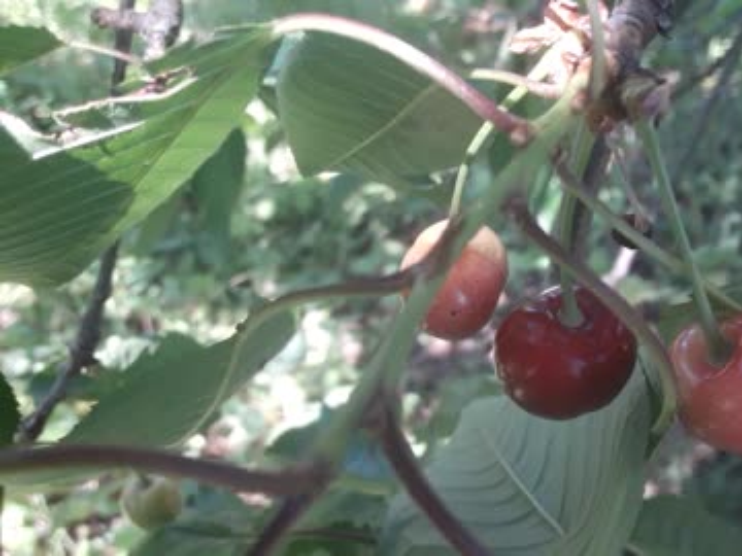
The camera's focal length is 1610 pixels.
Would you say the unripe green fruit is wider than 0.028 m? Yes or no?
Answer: No
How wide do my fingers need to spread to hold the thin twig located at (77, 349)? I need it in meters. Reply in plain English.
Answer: 0.005 m, roughly.
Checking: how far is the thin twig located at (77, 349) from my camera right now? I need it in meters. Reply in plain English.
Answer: Roughly 0.380 m.
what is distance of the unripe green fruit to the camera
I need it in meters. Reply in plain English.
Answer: Roughly 0.373 m.
